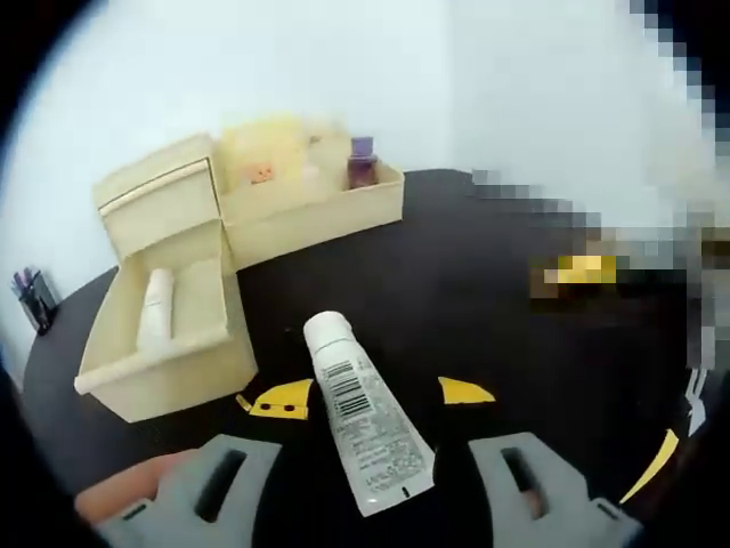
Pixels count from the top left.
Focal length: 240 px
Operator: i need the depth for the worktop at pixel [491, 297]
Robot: 18.9 centimetres
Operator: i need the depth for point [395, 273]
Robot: 22.0 centimetres
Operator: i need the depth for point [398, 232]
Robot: 28.7 centimetres
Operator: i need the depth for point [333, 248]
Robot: 26.1 centimetres
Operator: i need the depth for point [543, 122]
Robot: 35.0 centimetres
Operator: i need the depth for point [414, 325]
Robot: 16.8 centimetres
